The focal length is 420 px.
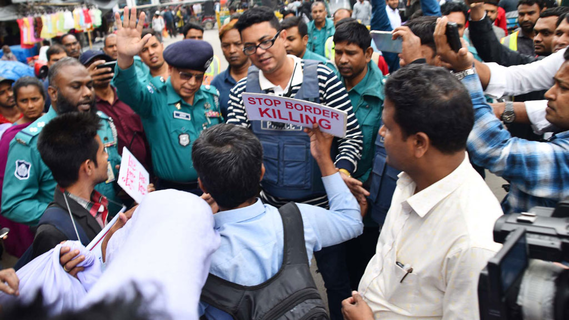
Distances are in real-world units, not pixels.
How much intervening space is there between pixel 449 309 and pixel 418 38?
1423 mm

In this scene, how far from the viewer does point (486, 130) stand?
59.6 inches

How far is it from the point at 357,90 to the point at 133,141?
172cm

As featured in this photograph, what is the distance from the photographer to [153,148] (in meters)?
2.93

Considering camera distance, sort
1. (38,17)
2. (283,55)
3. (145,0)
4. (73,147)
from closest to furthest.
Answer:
1. (73,147)
2. (283,55)
3. (38,17)
4. (145,0)

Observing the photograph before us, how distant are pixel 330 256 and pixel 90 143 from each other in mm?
1424

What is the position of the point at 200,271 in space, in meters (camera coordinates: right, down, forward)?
(-0.18, 0.23, 0.88)

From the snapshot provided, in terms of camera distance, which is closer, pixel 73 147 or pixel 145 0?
pixel 73 147

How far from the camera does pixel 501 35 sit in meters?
5.66

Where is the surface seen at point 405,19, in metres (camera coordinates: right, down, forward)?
(2.39, -2.77, 8.22)

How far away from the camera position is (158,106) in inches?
113

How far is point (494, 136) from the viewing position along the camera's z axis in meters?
1.50

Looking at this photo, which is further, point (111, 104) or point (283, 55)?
point (111, 104)

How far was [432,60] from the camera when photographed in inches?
90.7

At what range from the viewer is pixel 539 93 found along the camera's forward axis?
314cm

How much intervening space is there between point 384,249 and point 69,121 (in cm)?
164

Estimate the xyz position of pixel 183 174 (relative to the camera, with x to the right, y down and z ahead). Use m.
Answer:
(-0.69, 0.10, 2.84)

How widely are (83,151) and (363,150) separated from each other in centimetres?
157

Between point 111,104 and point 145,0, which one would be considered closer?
point 111,104

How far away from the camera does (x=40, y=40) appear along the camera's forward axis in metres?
12.6

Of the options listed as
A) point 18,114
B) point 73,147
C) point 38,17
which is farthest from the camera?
point 38,17

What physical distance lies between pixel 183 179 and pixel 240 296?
168 centimetres

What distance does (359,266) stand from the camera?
2.70 m
